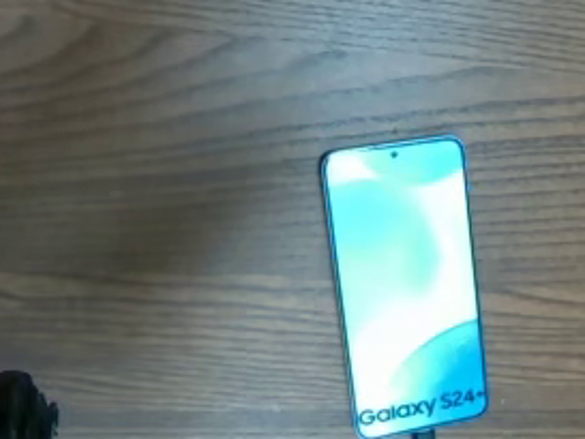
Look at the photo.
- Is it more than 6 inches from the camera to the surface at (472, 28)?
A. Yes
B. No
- A
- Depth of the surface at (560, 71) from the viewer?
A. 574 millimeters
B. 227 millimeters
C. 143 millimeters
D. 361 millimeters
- D
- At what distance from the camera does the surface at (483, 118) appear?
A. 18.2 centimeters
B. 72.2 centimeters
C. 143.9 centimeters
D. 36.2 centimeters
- D
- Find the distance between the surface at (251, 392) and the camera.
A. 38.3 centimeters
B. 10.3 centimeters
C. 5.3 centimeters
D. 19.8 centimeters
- A
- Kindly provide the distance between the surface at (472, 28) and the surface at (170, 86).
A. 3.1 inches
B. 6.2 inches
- B
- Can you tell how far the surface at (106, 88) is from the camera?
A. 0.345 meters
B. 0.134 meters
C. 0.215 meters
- A
